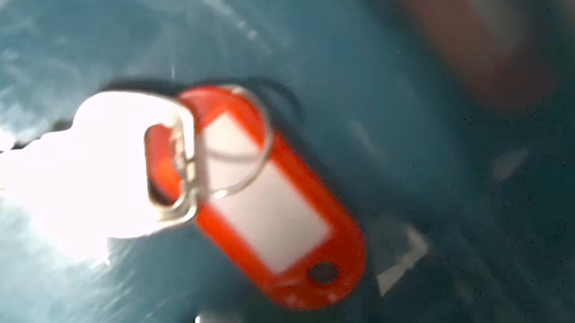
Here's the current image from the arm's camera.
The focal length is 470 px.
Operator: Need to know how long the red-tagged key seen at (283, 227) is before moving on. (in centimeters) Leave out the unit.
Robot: 4.1
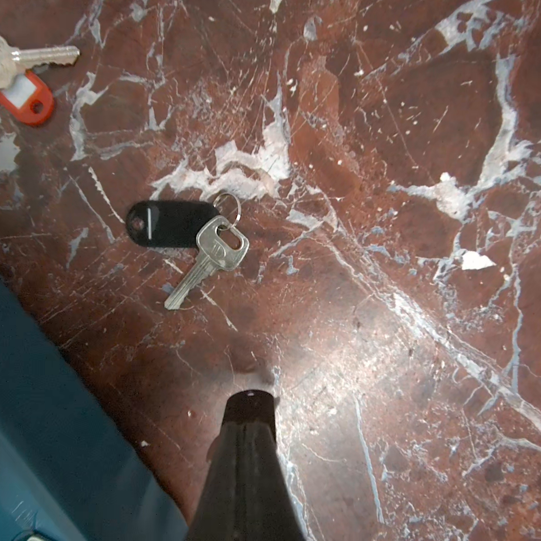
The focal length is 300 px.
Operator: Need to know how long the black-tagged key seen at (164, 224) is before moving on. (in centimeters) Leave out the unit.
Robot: 4.2
